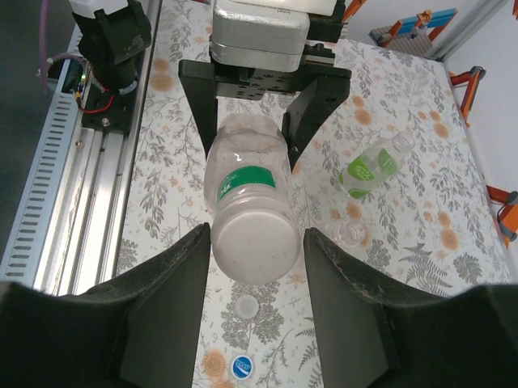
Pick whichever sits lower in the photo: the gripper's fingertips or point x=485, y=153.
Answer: In the photo, the gripper's fingertips appear lower than point x=485, y=153.
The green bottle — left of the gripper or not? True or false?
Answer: false
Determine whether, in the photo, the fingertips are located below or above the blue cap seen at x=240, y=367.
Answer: The fingertips appear above the blue cap seen at x=240, y=367 in the photo.
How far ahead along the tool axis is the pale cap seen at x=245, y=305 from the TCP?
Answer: That'd be 8.3 cm.
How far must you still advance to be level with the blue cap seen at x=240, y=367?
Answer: 0.9 cm in the pointing direction.
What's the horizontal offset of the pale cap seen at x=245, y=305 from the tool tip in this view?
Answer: Just about 1.9 cm left.
